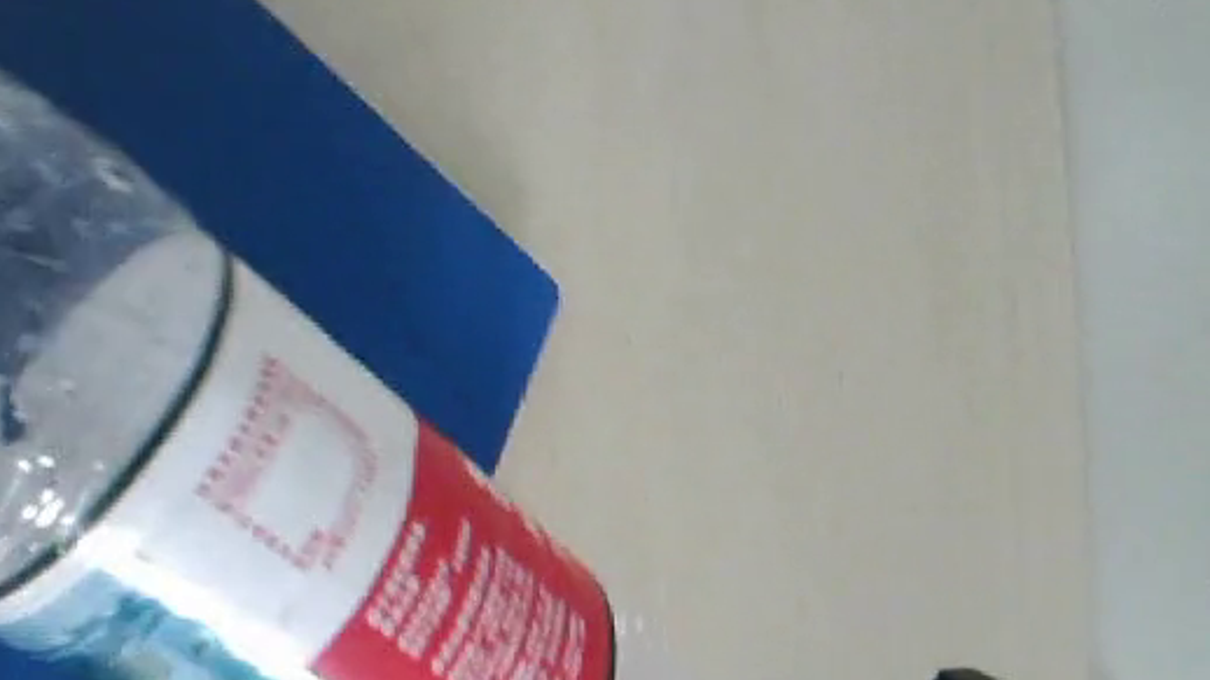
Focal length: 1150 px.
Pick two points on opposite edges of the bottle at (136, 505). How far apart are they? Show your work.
Physical size ≈ 5.6 cm
Endpoints: (48, 658), (266, 283)
Apparent size = √((266 − 48)² + (658 − 283)²) = 434 px
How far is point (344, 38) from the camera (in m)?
0.257
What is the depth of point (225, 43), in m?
0.220
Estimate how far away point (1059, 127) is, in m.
0.470
